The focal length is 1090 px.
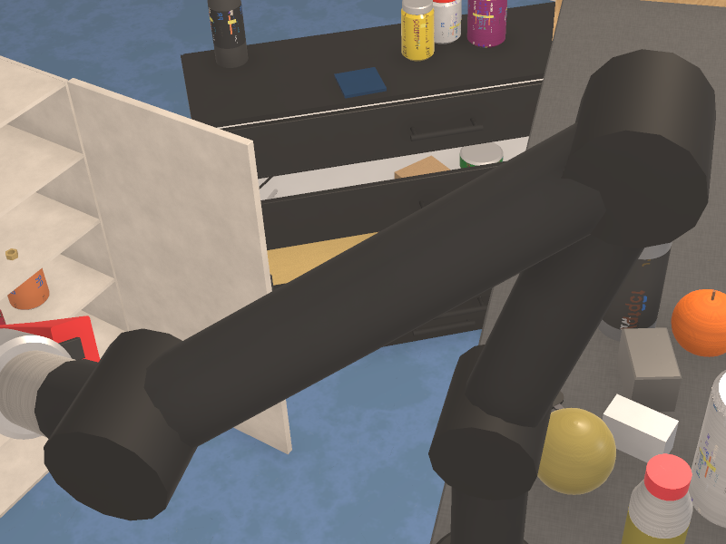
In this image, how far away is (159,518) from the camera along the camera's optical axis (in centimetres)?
201.4

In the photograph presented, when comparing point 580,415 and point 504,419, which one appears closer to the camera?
point 504,419

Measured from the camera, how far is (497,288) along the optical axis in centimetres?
105.7

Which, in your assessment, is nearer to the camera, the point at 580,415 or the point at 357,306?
the point at 357,306

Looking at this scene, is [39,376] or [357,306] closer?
[357,306]

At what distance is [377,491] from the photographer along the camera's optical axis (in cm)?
204.0

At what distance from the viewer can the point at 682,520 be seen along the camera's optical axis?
2.454 ft

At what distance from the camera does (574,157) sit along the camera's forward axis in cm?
48.8

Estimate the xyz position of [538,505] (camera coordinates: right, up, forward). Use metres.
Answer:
(0.139, -0.185, 0.864)

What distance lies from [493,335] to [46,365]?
0.252 metres

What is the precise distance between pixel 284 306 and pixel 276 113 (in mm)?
1409

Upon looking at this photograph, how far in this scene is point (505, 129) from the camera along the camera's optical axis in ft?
6.578

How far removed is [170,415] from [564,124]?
843 millimetres

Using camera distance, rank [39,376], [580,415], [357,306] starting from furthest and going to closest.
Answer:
1. [580,415]
2. [39,376]
3. [357,306]

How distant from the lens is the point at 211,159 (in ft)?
5.576

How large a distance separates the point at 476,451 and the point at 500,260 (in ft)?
0.568

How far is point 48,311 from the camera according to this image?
2012mm

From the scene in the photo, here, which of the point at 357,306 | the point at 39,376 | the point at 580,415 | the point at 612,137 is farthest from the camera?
the point at 580,415

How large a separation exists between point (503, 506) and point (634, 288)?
32.8 cm

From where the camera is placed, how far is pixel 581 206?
0.499m

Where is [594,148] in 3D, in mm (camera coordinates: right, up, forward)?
(103, 55, 482)

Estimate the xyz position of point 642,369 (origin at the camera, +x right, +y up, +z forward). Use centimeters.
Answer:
(23.3, -8.2, 91.0)

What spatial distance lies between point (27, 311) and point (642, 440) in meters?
1.417
